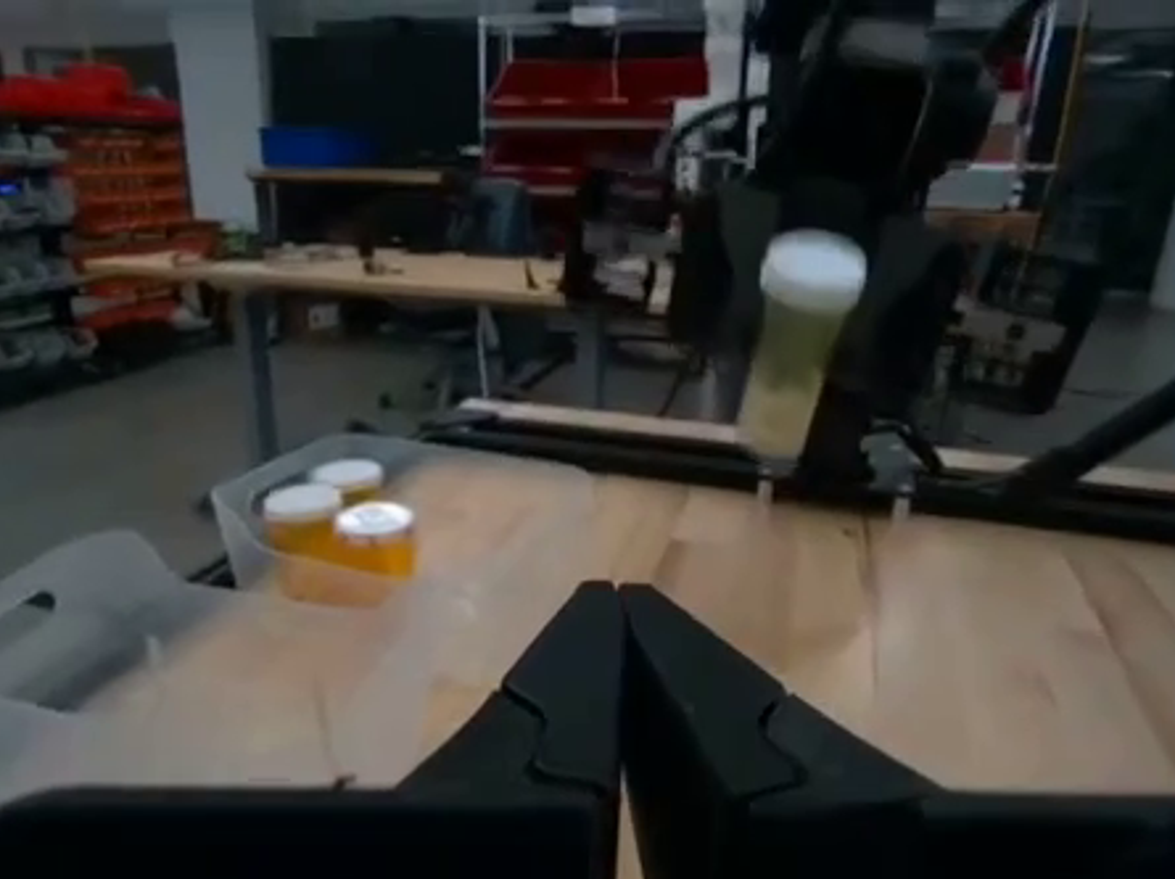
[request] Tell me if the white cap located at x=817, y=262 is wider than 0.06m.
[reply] Nope.
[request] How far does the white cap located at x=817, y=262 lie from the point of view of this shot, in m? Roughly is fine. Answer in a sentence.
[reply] The white cap located at x=817, y=262 is at a depth of 0.23m.
